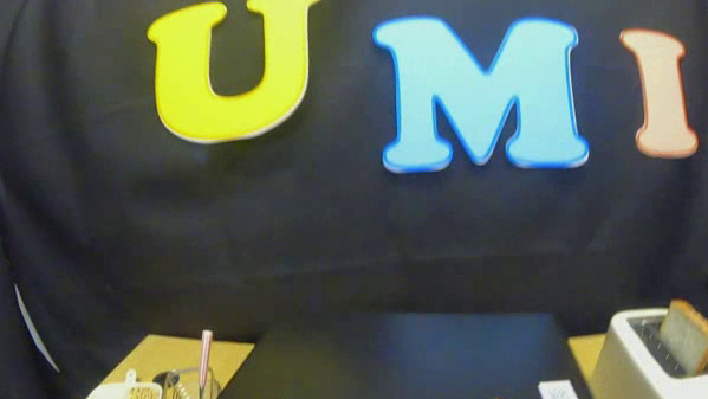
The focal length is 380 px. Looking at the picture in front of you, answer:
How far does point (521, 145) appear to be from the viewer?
604 millimetres

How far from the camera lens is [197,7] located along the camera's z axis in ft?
1.955

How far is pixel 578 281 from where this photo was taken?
2.066 ft

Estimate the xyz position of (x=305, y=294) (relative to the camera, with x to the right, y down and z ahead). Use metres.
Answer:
(-0.090, 0.192, 0.662)

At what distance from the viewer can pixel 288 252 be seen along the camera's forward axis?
25.69 inches

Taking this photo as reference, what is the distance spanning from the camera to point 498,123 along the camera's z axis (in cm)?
60.2

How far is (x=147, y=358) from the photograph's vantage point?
570mm

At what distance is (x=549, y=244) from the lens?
625 mm

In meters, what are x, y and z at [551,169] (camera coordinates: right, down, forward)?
(0.343, -0.070, 0.607)

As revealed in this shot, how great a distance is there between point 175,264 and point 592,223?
79.9 centimetres

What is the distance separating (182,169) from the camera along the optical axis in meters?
0.640

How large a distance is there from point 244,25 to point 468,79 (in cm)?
41.2

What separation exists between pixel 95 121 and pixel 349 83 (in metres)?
0.522

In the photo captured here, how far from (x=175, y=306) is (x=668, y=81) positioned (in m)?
1.151

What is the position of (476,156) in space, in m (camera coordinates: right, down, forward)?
(0.202, -0.086, 0.611)

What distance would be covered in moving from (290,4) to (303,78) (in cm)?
17.8

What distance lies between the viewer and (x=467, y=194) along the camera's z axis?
0.623 metres

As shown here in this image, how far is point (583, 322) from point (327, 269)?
535mm
